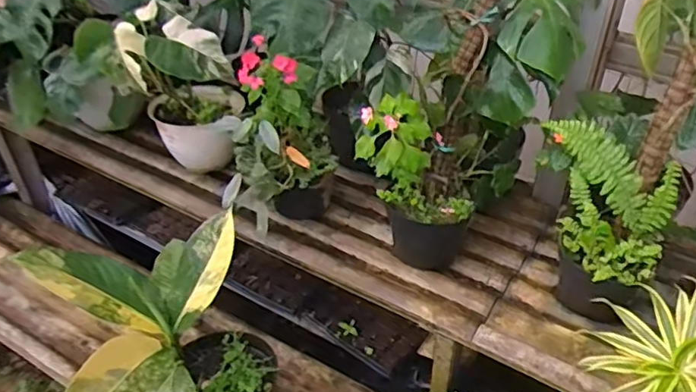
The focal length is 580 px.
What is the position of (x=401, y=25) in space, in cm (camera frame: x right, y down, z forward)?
(10.7, -33.2, 114.3)

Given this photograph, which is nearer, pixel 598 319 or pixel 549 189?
pixel 598 319

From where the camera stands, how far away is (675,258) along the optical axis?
1123 millimetres

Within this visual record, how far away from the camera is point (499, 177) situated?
1.115 m

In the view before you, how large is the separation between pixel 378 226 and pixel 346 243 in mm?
88

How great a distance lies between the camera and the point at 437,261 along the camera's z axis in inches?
44.16

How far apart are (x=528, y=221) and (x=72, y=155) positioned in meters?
1.140

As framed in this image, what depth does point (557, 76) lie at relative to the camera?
91.2 cm

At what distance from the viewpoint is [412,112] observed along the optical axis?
101.2 cm

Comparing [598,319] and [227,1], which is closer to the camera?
[598,319]

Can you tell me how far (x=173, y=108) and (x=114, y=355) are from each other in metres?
0.618

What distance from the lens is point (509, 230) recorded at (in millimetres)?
1247

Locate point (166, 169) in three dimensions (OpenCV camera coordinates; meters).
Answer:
(-0.433, -0.062, 1.454)

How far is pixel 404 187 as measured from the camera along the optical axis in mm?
1117

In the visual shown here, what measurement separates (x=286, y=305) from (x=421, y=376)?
362 mm

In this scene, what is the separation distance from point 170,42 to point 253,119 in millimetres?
224

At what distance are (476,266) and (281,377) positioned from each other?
49.0 cm

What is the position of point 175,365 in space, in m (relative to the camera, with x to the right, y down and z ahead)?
(-0.283, 0.282, 0.979)

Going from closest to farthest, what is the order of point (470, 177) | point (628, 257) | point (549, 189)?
point (628, 257), point (470, 177), point (549, 189)

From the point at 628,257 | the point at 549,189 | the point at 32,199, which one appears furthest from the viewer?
the point at 32,199

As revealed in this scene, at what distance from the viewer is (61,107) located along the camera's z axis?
1.367m

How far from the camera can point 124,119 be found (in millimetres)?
1469
